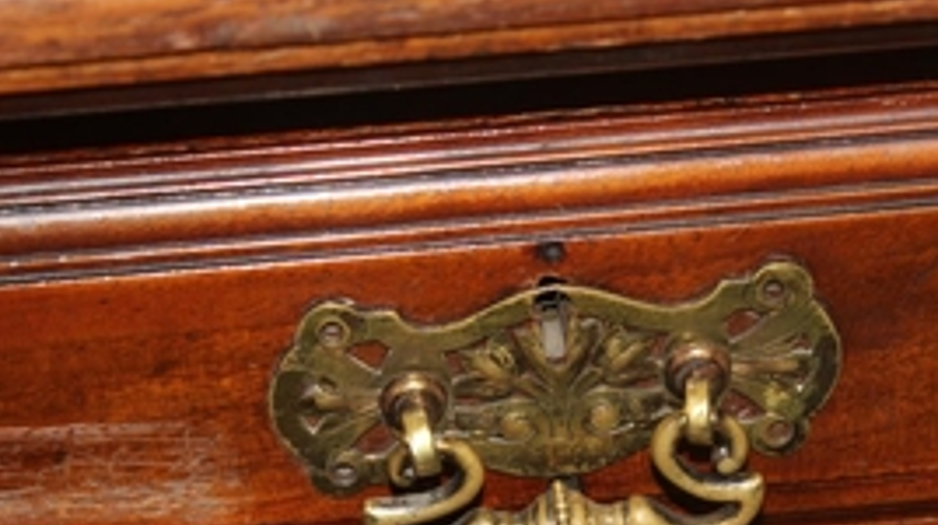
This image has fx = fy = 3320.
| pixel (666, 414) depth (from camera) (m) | 0.51 |
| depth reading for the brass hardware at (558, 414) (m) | 0.52 |
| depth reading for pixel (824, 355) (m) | 0.51 |
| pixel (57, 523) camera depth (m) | 0.52 |
